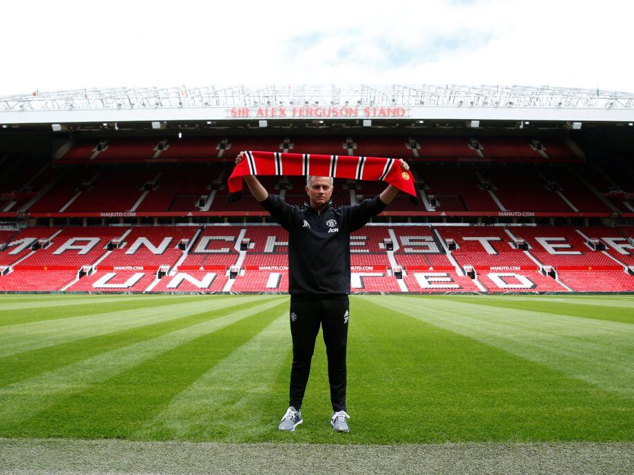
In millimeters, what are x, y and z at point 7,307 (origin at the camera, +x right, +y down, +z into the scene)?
(-11407, 2591, 16358)

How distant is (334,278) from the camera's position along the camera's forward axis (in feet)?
12.4

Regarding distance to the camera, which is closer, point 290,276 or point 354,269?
point 290,276

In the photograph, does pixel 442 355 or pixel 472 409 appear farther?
pixel 442 355

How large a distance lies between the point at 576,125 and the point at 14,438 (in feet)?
128

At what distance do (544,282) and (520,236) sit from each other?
800 centimetres

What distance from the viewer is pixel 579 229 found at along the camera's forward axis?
40.8 m

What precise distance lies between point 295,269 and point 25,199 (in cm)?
4924

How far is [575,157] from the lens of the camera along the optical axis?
41.9 meters

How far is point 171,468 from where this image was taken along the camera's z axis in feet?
9.52

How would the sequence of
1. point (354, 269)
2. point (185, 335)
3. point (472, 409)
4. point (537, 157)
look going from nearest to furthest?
point (472, 409) < point (185, 335) < point (354, 269) < point (537, 157)

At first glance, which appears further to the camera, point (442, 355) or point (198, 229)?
point (198, 229)

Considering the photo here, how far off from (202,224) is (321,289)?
1610 inches

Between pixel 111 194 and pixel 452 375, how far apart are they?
148 ft

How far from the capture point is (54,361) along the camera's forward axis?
6174mm

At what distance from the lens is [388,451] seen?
3.14 metres

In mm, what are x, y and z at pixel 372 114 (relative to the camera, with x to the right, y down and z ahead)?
(4278, -9441, 33863)

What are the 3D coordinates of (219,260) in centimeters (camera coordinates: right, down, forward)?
(-820, 196, 3715)

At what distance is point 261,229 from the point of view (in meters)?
41.8

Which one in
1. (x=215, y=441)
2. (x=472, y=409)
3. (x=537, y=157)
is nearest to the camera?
(x=215, y=441)

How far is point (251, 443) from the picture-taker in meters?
3.31

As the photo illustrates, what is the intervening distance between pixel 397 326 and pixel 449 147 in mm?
35970

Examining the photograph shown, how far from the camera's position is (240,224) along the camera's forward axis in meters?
42.8
